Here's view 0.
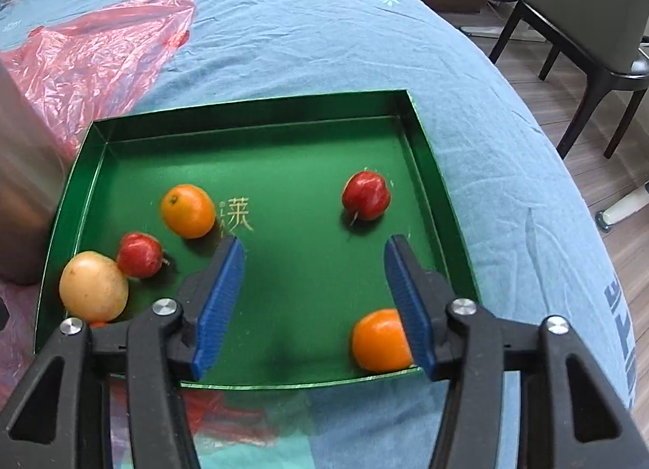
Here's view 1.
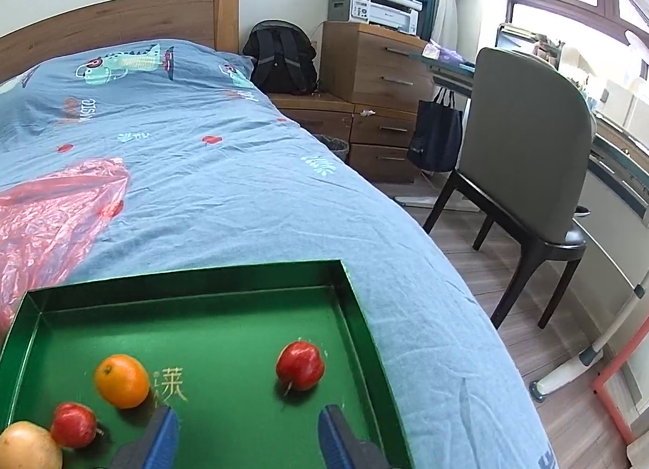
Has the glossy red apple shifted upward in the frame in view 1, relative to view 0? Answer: no
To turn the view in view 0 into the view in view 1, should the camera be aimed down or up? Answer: up
